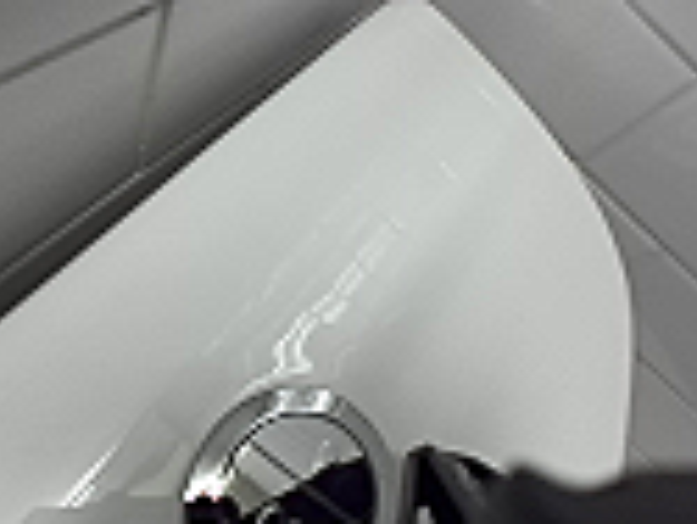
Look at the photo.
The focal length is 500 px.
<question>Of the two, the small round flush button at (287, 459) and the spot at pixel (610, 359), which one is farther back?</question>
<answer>The spot at pixel (610, 359) is the farther one.</answer>
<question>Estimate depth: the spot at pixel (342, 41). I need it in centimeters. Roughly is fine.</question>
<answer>Approximately 22cm.</answer>
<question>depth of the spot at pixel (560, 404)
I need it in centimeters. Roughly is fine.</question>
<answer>About 18cm.</answer>
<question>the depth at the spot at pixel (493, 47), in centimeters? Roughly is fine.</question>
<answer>Its depth is about 30cm.</answer>
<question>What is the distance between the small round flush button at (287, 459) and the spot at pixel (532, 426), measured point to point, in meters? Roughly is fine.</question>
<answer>My estimate is 0.09m.</answer>
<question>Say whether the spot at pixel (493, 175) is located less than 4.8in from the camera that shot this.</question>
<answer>No</answer>
